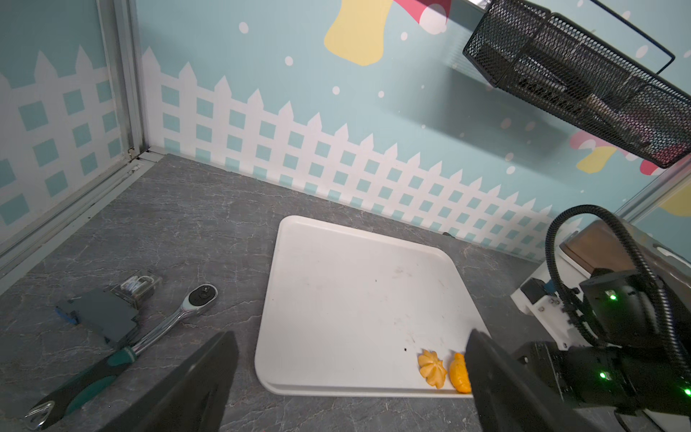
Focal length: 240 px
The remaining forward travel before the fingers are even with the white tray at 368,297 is 22.5 centimetres.
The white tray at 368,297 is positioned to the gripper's right.
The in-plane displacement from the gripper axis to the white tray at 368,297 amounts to 3.2 centimetres right and 20.7 centimetres down.
